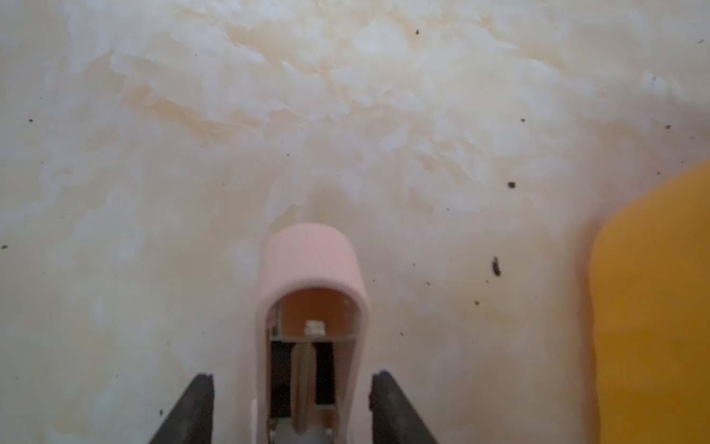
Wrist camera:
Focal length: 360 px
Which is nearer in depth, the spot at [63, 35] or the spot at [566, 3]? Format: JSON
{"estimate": "spot at [63, 35]"}
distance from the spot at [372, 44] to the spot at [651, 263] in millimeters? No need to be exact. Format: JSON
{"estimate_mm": 133}
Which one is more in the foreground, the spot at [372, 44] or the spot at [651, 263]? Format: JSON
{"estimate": "spot at [651, 263]"}
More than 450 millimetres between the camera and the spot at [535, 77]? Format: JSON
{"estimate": false}
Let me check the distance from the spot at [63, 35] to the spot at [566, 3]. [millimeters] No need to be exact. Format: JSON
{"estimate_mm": 266}
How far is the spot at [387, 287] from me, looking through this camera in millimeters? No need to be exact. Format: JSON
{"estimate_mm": 140}
